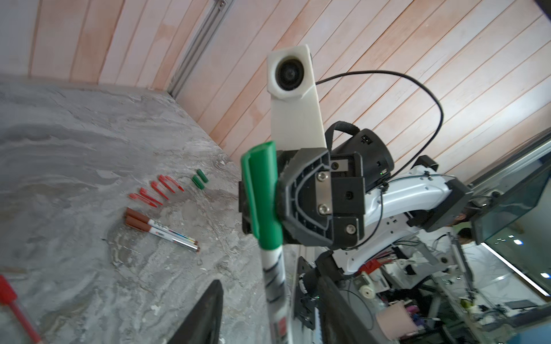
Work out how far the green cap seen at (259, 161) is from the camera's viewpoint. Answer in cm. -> 7.8cm.
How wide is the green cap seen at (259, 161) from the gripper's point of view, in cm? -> 1.2cm.
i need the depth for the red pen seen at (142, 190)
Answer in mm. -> 389mm.
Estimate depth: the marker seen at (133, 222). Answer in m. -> 0.332m.
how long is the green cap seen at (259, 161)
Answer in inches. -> 1.6in.
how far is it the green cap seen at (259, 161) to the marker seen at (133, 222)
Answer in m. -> 0.353m.
